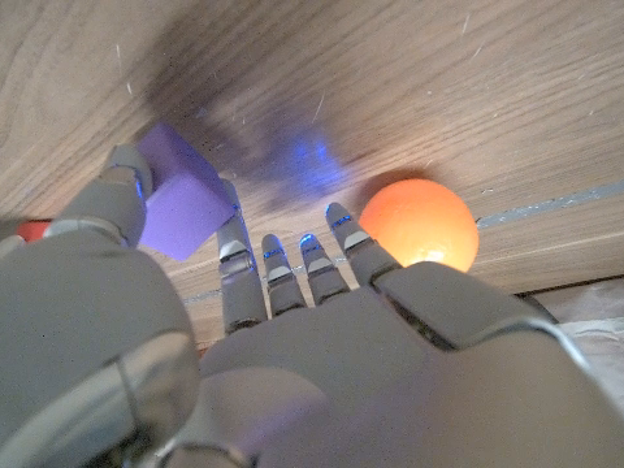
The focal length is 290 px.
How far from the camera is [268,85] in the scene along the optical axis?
0.464 ft

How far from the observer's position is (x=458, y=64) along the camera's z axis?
14.4 centimetres

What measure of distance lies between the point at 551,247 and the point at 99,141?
1.328 feet

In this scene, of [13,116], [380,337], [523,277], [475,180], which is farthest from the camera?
[523,277]

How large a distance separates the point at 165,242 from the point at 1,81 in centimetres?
10.3

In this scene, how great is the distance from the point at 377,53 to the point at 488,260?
281 millimetres

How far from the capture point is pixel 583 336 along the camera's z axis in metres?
0.39

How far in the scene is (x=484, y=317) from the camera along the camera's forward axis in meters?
0.07

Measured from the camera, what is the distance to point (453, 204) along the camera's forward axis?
17.8 centimetres

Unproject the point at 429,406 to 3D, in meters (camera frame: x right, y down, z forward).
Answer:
(0.020, 0.028, 0.053)

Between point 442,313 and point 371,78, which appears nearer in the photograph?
point 442,313

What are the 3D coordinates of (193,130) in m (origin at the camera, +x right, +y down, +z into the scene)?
(-0.068, -0.054, 0.160)

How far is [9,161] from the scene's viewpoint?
0.543 ft

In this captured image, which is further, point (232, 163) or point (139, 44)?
point (232, 163)

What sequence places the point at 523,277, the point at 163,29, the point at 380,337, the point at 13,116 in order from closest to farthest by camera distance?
the point at 380,337 → the point at 163,29 → the point at 13,116 → the point at 523,277

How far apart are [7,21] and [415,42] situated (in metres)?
0.17

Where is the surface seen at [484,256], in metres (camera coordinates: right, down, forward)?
(0.181, 0.023, 0.332)

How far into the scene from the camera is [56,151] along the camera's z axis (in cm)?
16.2

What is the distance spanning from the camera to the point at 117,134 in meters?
0.16

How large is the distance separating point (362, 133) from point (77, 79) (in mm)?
147

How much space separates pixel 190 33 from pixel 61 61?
6.2 cm

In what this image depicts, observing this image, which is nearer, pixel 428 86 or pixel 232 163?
pixel 428 86

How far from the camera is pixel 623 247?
0.33m
